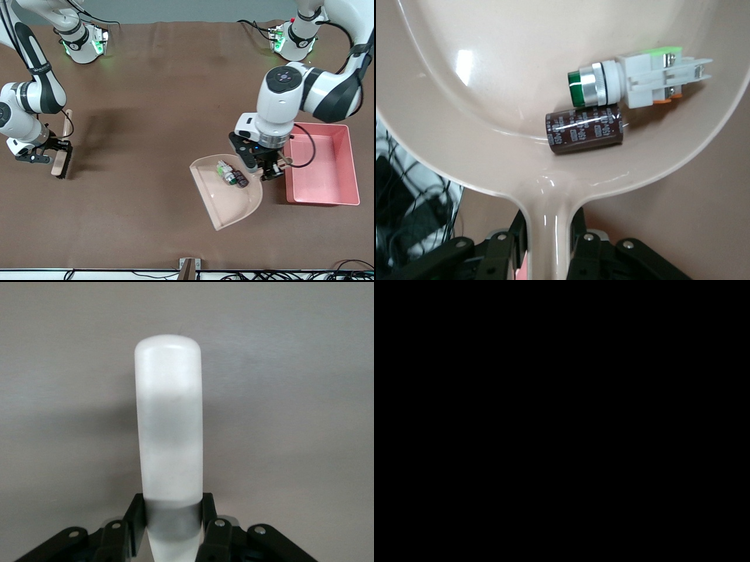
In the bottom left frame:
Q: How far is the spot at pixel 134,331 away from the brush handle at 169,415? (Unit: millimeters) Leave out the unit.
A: 118
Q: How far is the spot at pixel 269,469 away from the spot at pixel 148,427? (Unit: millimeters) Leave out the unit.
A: 145
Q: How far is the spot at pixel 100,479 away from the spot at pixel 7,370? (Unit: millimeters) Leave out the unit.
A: 138
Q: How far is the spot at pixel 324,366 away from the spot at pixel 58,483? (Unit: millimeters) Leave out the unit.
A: 286
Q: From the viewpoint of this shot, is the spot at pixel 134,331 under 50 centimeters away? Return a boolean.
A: True
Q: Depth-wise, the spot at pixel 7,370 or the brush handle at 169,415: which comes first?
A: brush handle at 169,415
